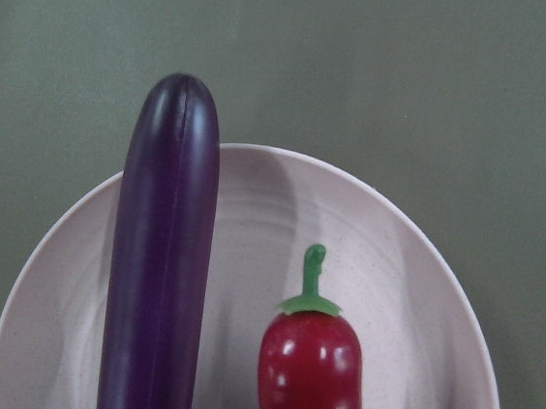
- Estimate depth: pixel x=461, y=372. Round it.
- 7 inches
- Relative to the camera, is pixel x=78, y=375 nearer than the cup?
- no cup visible
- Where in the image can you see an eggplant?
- x=160, y=269
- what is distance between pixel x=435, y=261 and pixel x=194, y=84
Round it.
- 5 inches
